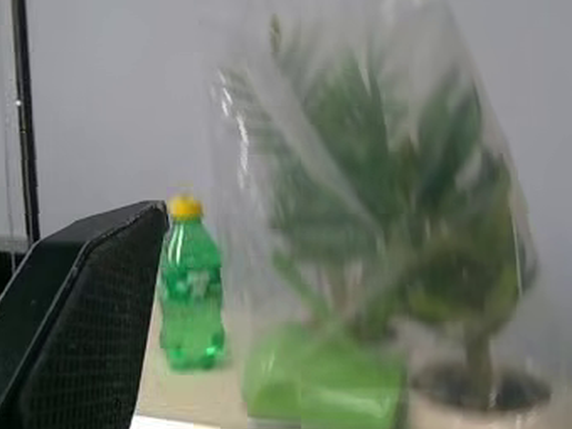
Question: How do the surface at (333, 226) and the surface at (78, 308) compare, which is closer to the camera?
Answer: surface at (78, 308)

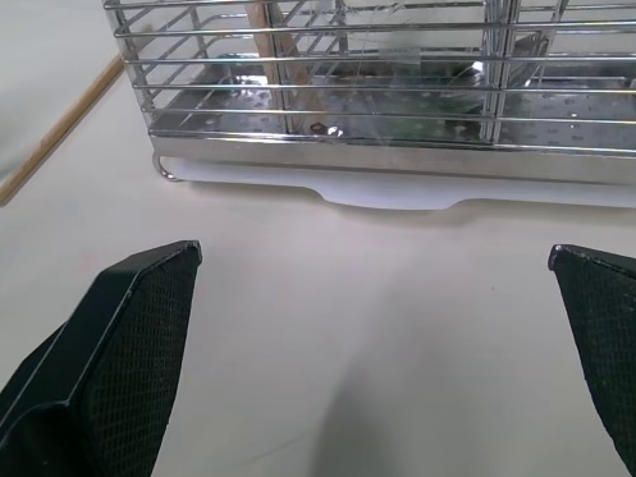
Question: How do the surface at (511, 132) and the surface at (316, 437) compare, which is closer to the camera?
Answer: surface at (316, 437)

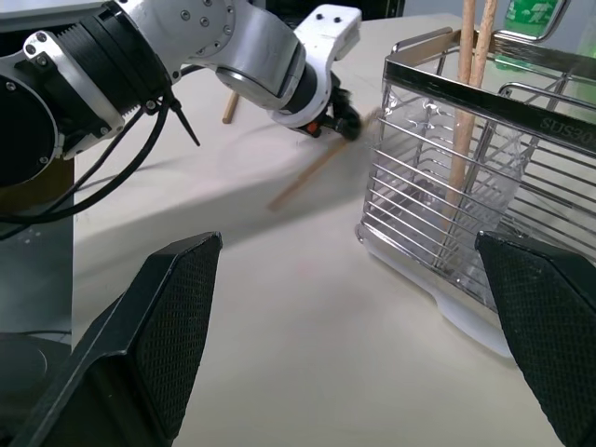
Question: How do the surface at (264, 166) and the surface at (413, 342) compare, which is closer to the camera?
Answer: surface at (413, 342)

